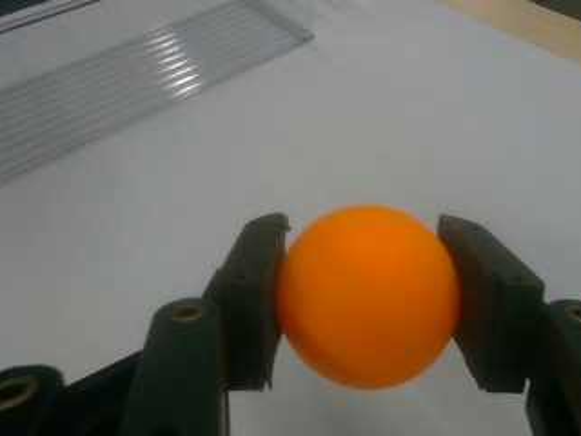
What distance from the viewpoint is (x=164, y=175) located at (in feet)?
0.751

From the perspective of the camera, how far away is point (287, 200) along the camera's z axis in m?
0.209

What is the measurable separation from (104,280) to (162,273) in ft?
0.089

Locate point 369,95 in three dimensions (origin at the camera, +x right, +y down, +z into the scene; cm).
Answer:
(5.2, -8.0, 25.4)

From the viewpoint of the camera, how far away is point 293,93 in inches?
10.32

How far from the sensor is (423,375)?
15.1 centimetres

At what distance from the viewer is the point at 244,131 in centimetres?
24.5

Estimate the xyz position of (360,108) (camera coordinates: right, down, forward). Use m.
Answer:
(0.045, -0.070, 0.248)

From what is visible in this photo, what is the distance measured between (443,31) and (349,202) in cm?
18.3

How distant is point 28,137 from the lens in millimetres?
257

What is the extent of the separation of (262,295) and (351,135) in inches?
7.04

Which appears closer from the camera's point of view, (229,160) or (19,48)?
(229,160)

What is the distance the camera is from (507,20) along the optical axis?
1.078ft

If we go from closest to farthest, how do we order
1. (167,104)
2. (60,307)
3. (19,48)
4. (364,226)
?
(364,226), (60,307), (167,104), (19,48)

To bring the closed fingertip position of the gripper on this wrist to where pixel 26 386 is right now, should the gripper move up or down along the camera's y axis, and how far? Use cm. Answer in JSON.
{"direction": "down", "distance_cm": 1.7}

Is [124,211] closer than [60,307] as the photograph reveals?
No

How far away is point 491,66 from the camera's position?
26.2 cm

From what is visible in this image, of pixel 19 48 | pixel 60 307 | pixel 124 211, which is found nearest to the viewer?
pixel 60 307

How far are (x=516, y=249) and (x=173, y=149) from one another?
0.195 metres

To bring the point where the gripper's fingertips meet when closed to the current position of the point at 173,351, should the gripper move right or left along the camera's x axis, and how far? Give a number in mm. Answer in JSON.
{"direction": "left", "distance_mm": 35}

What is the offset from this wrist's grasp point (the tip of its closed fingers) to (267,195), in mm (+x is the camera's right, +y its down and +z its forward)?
(-30, -19, 102)

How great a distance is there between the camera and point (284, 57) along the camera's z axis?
0.289m

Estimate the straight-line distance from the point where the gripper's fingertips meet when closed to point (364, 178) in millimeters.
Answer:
108

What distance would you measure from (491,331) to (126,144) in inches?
9.21

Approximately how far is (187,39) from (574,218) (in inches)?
11.49

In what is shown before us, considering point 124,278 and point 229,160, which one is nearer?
point 124,278

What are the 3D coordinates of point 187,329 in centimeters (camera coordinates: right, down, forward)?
(-1.6, 1.8, 6.4)
